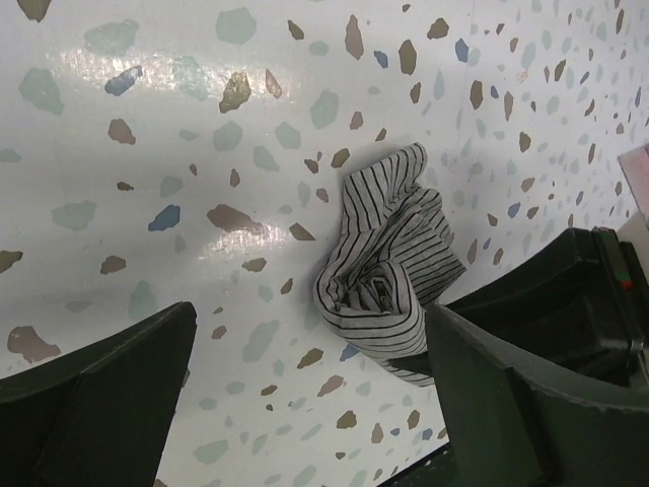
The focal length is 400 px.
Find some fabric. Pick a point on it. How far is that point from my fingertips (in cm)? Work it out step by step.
Where the fingertips would meet: at (309, 312), depth ~ 14.8 cm
Fabric: at (392, 263), depth ~ 22.9 cm
Ahead = object depth - fingertip depth = 22.9 - 14.8 = 8.1 cm
Right of the fingertips ~ 4.4 cm
Down from the fingertips ~ -1.5 cm
Distance = sqrt(ahead**2 + right**2 + down**2) = sqrt(8.1**2 + 4.4**2 + (-1.5)**2) = 9.3 cm
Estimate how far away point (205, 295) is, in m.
0.196
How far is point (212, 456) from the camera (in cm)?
22.2
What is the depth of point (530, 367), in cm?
8.6
